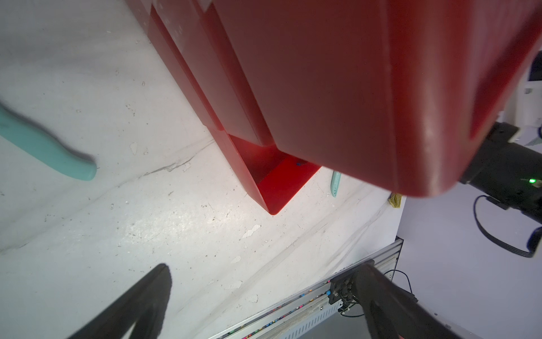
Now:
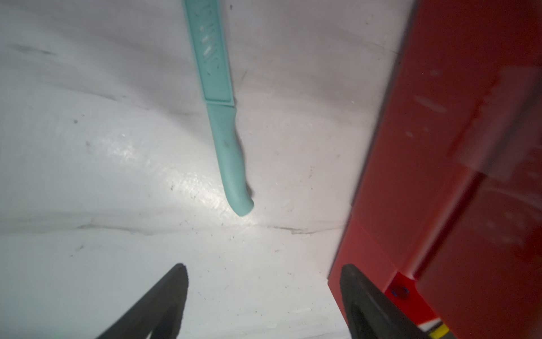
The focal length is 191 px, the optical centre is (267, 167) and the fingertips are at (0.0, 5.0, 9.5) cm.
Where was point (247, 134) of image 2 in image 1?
[32, 110]
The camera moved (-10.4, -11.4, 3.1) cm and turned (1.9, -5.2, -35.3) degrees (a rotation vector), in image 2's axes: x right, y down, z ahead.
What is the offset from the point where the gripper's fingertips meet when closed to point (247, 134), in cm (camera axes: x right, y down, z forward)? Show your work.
Same point in image 1: (32, 110)
Lens distortion: small
Corrected for the turn = (32, 110) rotated by (-1.9, 5.2, 35.3) degrees = (138, 14)
Disparity in y = 14 - 134 = -120 px
Pixels from centre = 14 - 167 = -153 px
Depth = (focal length * move down - pixels from centre * move ahead) / disparity = (191 * (-11.4) - (-153) * 3.1) / (-120) = (-2177.4 - (-474.3)) / (-120) = -1703.1 / (-120) = 14.2 cm
Right of the camera: about -1.4 cm
Down from the camera: about -2.2 cm
Offset = (right, down, depth) - fingertips = (-1.4, -2.2, 14.2) - (0.0, 5.0, 9.5) = (-1.4, -7.2, 4.7) cm
Would the fingertips close on that exact spot? no
